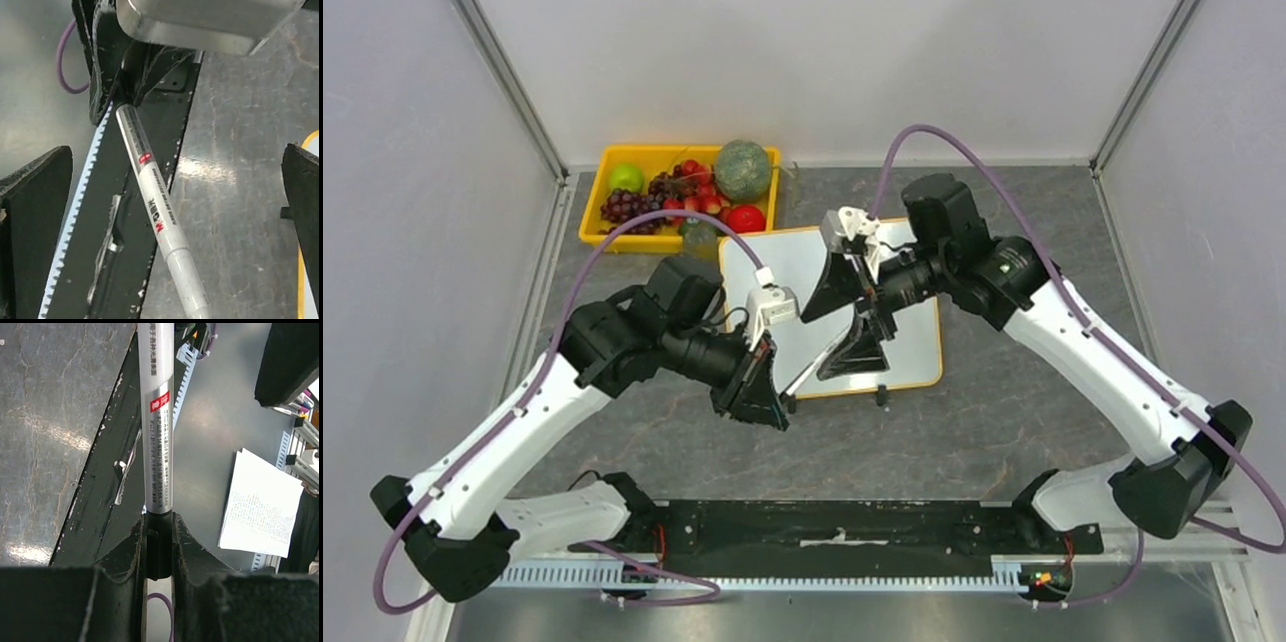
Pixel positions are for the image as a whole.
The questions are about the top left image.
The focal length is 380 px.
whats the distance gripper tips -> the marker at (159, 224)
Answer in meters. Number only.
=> 0.028
